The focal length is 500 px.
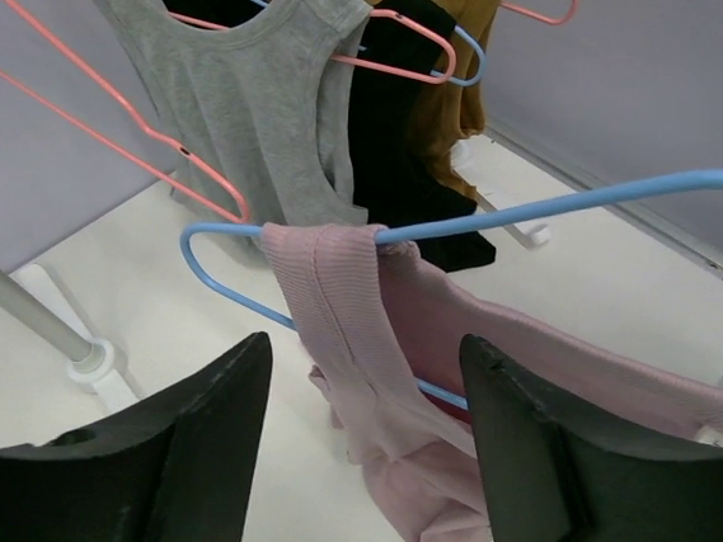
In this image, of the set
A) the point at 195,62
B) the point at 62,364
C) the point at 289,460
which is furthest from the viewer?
the point at 62,364

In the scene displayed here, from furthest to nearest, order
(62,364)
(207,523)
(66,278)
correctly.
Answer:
(66,278) > (62,364) > (207,523)

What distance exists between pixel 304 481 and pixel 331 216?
265 mm

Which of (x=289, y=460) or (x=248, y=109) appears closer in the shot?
(x=248, y=109)

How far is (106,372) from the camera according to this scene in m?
0.545

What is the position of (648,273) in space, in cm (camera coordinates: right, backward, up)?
(33.8, -56.9, -0.3)

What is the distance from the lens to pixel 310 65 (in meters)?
0.380

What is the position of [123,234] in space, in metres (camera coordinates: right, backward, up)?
(-0.327, -0.691, 0.050)

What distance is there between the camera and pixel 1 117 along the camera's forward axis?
1.852 ft

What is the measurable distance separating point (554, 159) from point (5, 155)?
706 mm

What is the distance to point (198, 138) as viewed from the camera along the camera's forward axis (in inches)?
19.52

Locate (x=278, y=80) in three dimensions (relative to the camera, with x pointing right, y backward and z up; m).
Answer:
(-0.066, -0.406, 0.154)

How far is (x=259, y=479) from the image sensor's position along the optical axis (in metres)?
0.486

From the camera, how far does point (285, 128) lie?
43.9 cm

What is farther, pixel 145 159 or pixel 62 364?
pixel 145 159

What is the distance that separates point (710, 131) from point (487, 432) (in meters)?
0.595

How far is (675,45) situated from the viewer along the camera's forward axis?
525 millimetres

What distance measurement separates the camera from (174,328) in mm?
597

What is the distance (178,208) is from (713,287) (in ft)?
2.258

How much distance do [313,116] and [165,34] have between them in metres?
0.135

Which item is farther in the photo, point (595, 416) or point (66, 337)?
point (66, 337)

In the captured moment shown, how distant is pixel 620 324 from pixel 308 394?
353mm

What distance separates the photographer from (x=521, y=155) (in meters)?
0.720
